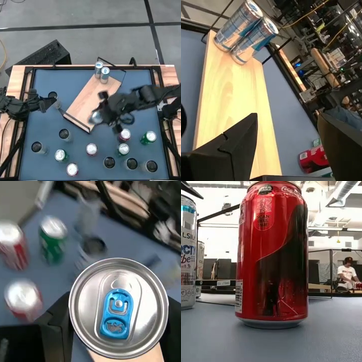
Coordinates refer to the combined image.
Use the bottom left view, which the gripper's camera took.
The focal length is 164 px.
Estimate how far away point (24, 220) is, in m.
0.497
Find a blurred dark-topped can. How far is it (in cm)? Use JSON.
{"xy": [94, 246], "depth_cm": 34.4}
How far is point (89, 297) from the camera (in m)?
0.086
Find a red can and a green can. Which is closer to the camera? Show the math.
Red can: pixel (12, 246), depth ~ 33.3 cm
Green can: pixel (52, 240), depth ~ 37.0 cm
Comparison: 33.3 < 37.0
Answer: red can
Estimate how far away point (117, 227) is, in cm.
59.3
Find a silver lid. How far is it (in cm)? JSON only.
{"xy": [23, 299], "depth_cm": 28.9}
